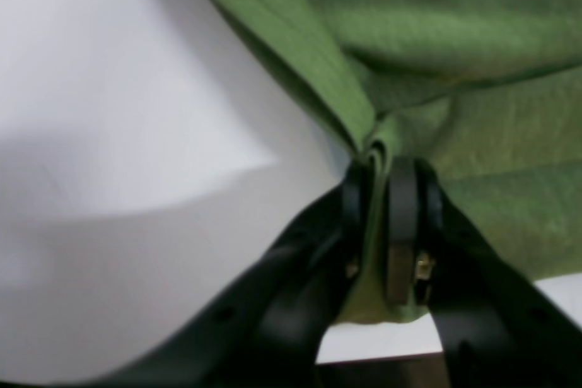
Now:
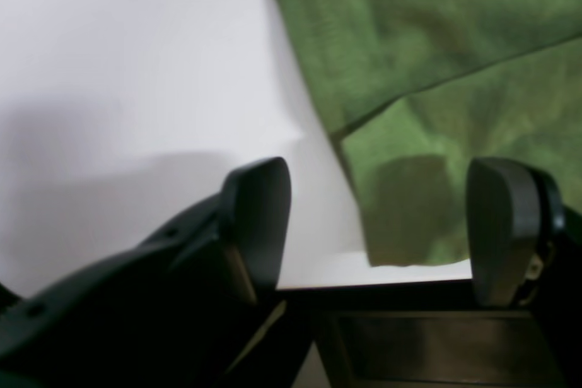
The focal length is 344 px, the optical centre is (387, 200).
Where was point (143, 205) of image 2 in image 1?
[91, 280]
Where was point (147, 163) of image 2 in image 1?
[94, 234]
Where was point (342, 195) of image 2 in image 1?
hidden
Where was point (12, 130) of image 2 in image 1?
out of view
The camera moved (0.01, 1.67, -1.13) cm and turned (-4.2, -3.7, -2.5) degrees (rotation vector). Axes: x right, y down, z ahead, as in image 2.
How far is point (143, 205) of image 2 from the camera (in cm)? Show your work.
In image 1: (91, 280)
Lens distortion: small
Corrected for the turn = (91, 280) rotated by (4.2, 3.7, 2.5) degrees = (129, 239)
Shift in y = 239 - 205 = 34 px
Pixels from centre = 239 - 200 = 39 px
Depth = (focal length * move down - pixels from centre * move ahead) / shift = (344 * 1.67 - 39 * (-1.13)) / 34 = (574.48 - (-44.07)) / 34 = 618.55 / 34 = 18.2 cm
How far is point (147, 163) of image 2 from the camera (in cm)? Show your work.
In image 1: (94, 234)
Lens distortion: small
Corrected for the turn = (94, 234) rotated by (4.2, 3.7, 2.5) degrees = (131, 196)
Shift in y = 196 - 163 = 33 px
Pixels from centre = 196 - 200 = -4 px
Depth = (focal length * move down - pixels from centre * move ahead) / shift = (344 * 1.67 - (-4) * (-1.13)) / 33 = (574.48 - 4.52) / 33 = 569.96 / 33 = 17.3 cm
